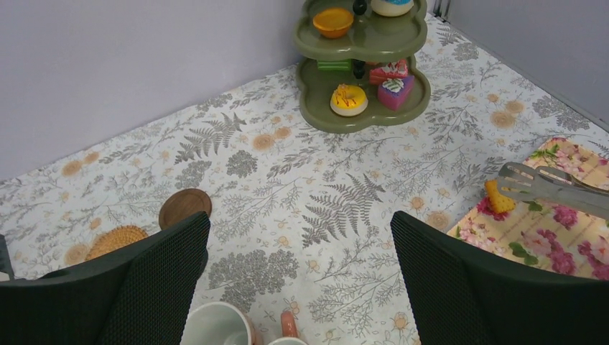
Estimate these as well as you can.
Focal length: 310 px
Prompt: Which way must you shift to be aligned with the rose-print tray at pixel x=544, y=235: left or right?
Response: right

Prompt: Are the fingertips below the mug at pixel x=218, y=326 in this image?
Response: no

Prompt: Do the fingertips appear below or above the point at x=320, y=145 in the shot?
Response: below

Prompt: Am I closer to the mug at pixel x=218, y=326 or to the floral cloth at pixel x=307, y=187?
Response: the mug

